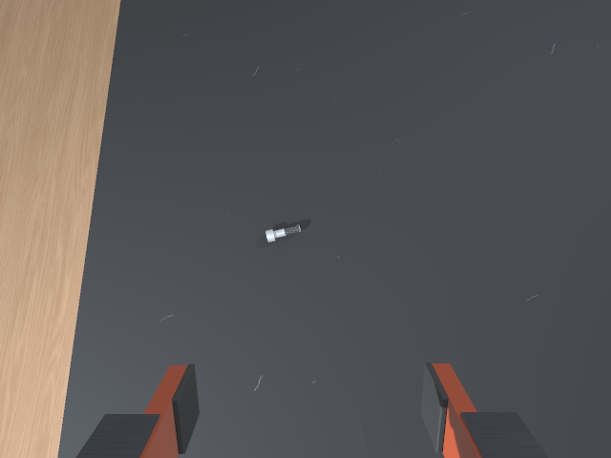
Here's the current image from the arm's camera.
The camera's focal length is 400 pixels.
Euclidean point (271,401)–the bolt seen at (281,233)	0.5 ft
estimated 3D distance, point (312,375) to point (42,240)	4.7 ft
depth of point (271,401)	1.2 ft
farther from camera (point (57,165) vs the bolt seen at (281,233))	Point (57,165)
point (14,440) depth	4.0 ft
